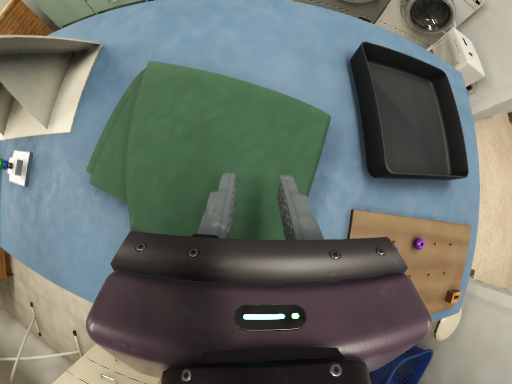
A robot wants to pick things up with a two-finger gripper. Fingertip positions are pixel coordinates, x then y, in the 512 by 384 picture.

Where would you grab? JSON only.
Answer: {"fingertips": [[412, 255], [418, 231]]}

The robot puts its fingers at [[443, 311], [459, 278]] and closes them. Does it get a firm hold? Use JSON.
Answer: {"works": true}

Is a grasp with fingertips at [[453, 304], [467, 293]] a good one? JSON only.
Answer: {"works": false, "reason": "misses"}

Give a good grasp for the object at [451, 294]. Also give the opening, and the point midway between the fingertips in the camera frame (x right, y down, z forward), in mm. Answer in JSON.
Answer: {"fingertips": [[448, 305], [454, 284]], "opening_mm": 46, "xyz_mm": [392, 207, 259]}

